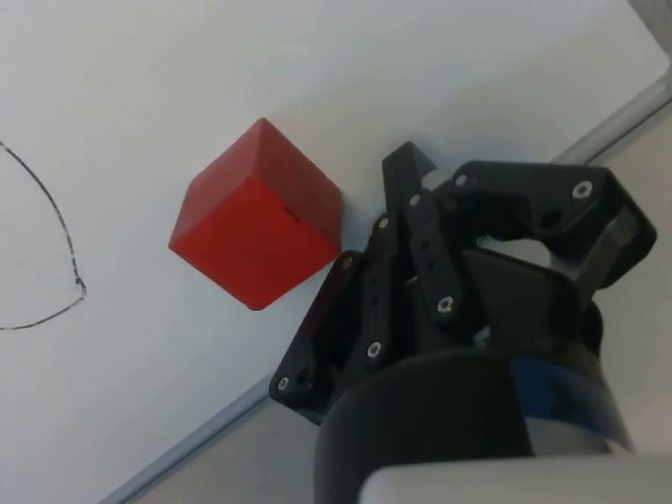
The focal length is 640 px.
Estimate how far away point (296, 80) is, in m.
0.259
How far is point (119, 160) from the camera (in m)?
0.282
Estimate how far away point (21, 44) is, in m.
0.251
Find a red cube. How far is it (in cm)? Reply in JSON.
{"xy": [257, 226], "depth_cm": 23.9}
